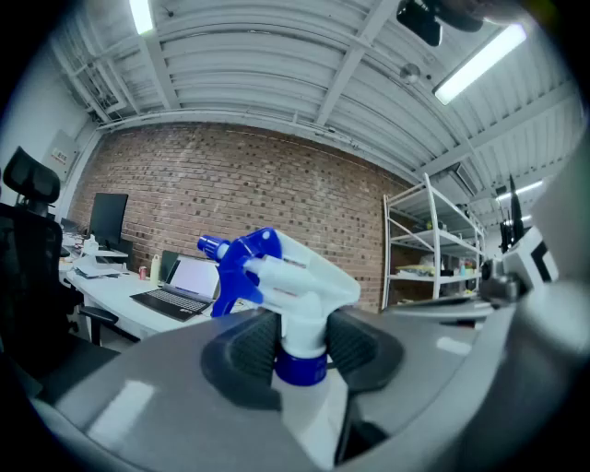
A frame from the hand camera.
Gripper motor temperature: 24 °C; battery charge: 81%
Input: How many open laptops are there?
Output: One laptop.
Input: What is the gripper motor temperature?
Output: The gripper motor temperature is 24 °C.
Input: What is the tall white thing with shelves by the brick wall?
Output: It is a metal storage rack.
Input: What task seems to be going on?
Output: The gripper seems to be grasping a spray bottle by its neck.
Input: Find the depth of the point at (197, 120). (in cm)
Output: 108.2
